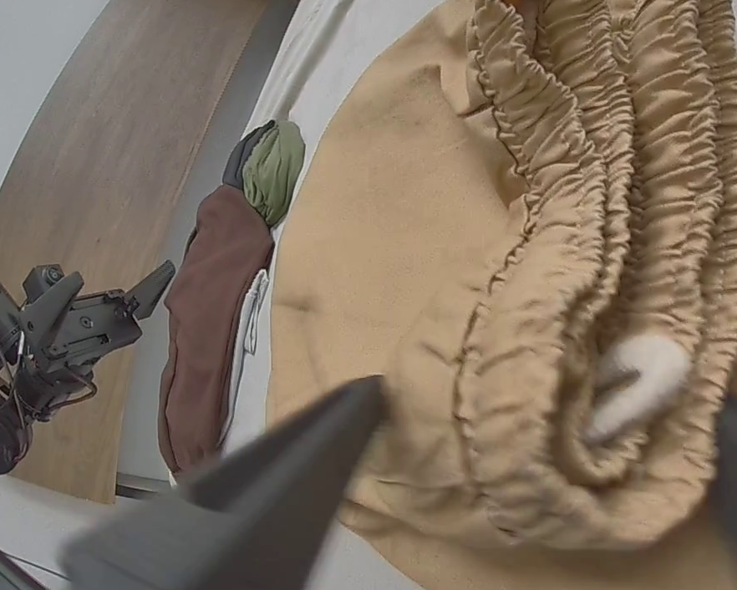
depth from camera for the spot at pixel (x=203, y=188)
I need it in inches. 40.8 in, roughly.
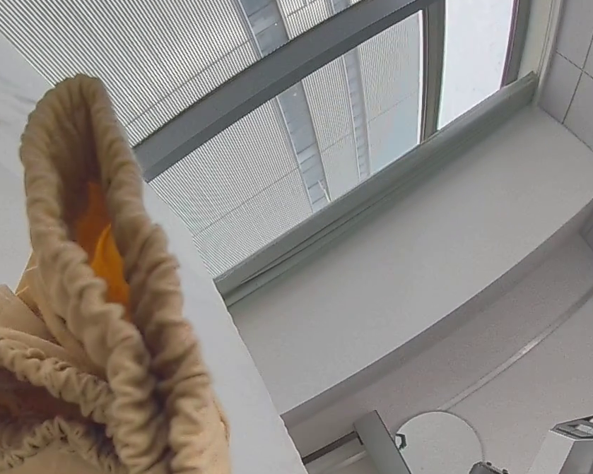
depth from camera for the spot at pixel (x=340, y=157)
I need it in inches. 82.8 in, roughly.
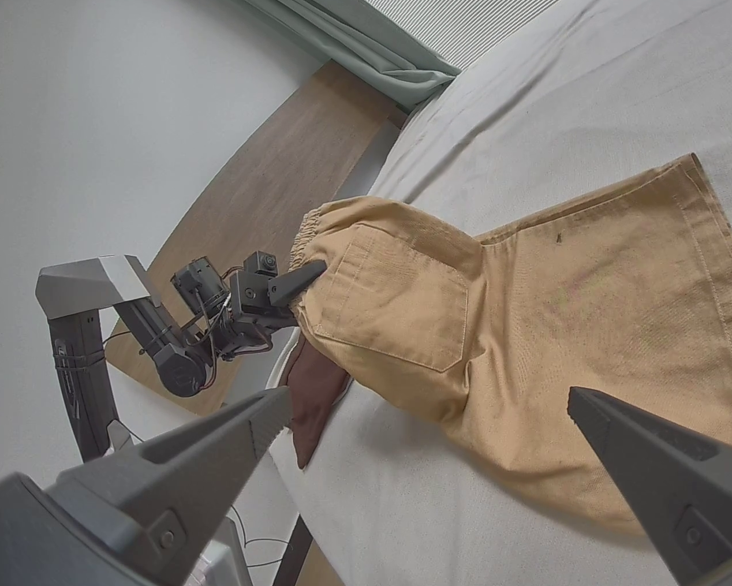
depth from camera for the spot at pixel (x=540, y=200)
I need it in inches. 11.8 in, roughly.
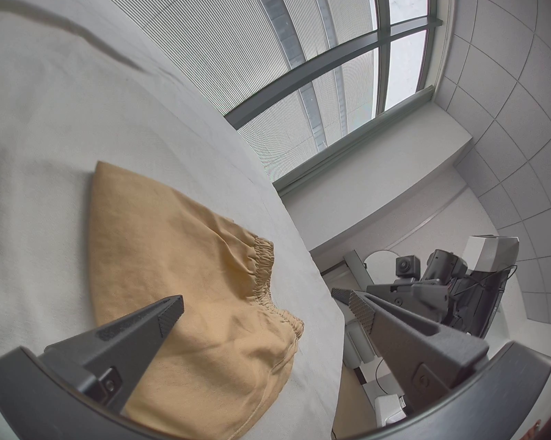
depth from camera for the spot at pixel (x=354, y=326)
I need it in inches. 75.7 in, roughly.
